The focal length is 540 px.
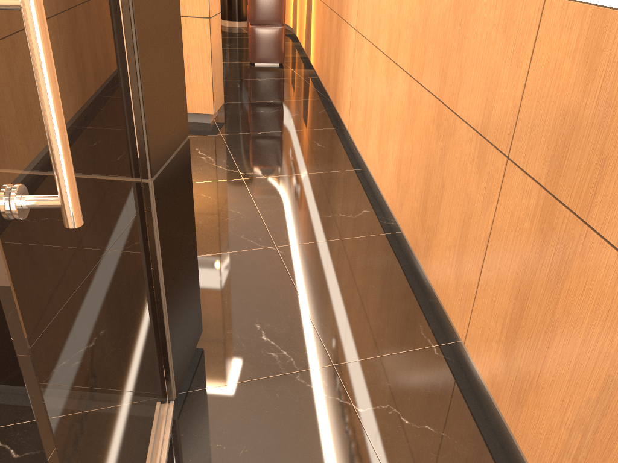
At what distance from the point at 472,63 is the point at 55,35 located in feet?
5.48

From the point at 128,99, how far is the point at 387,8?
94.6 inches

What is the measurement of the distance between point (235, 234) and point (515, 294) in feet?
5.90

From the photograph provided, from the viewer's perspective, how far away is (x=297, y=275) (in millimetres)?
2830

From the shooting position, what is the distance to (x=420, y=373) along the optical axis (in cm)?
222

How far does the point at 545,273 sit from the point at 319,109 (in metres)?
4.23

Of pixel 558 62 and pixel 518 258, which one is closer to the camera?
pixel 558 62

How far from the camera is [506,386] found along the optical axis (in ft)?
6.15

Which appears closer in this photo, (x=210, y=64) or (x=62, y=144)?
(x=62, y=144)

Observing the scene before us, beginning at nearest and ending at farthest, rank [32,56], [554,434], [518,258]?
[32,56] < [554,434] < [518,258]

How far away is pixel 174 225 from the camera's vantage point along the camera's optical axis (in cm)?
179

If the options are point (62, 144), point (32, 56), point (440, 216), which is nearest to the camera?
point (32, 56)

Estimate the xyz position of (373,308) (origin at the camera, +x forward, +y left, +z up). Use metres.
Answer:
(2.60, -0.32, -0.38)

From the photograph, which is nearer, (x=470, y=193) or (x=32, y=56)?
(x=32, y=56)

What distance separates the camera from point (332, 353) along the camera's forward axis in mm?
2307

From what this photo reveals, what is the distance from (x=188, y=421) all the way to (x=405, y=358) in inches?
36.7

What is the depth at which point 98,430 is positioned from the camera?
1.06 metres

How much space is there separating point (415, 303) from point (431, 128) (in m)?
0.86

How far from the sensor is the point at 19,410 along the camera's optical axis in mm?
1969

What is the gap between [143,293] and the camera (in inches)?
60.5

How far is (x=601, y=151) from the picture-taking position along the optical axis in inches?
53.4

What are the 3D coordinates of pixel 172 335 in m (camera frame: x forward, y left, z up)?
(1.87, 0.48, -0.36)

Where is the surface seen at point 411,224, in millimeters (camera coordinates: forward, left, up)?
(2924, -559, 38)
